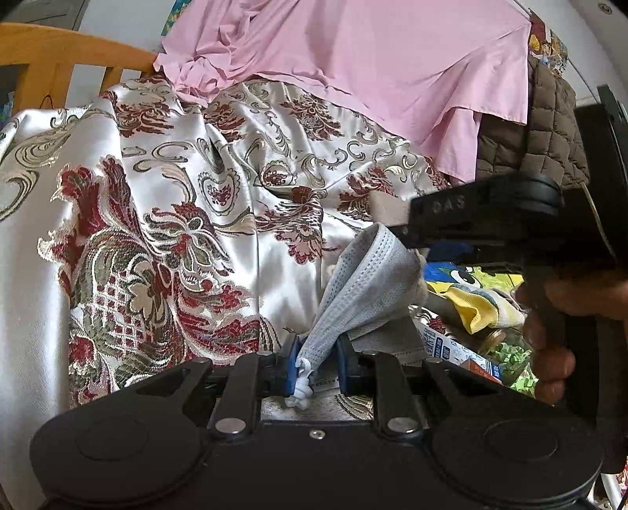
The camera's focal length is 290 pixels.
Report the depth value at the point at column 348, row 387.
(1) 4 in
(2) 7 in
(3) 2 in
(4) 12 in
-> (1)
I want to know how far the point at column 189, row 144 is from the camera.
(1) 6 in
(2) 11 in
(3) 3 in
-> (2)
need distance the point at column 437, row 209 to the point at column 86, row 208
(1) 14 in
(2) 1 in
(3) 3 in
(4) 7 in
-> (4)
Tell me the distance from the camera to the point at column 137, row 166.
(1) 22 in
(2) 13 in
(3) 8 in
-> (3)
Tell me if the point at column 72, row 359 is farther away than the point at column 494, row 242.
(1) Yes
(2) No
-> (2)
